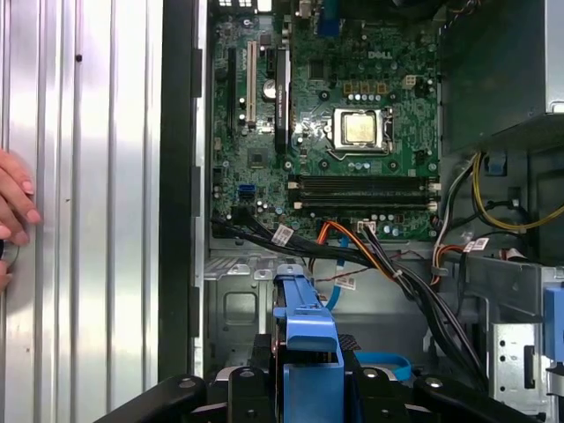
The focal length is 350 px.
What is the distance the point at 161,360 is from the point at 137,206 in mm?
221

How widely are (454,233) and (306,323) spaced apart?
1.042ft

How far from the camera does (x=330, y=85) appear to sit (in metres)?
0.376

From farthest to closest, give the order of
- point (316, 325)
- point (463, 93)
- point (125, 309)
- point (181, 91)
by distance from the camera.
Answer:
point (125, 309)
point (463, 93)
point (181, 91)
point (316, 325)

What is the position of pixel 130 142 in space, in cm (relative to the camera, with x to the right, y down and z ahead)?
(-16.9, -8.4, 39.2)

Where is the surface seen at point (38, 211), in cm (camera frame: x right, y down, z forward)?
(-26.8, -0.5, 38.2)

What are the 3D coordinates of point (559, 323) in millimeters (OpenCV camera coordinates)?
(180, 69, 223)

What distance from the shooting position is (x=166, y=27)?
21.7 centimetres

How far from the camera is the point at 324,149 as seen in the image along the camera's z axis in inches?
14.83

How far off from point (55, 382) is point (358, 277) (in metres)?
0.357

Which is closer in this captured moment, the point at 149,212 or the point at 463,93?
the point at 463,93

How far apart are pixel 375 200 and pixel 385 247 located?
55 millimetres

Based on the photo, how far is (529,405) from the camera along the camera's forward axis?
0.755ft

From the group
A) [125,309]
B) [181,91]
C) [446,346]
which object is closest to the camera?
[181,91]

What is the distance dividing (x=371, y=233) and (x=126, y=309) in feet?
0.911

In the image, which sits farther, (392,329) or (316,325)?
(392,329)

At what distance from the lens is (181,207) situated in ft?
0.707

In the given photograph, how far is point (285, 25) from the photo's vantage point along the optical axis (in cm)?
37.5

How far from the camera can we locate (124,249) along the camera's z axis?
0.388 metres

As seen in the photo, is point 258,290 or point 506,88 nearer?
point 506,88

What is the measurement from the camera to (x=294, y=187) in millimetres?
357

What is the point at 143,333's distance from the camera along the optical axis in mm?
386

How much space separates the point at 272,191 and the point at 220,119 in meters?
0.096
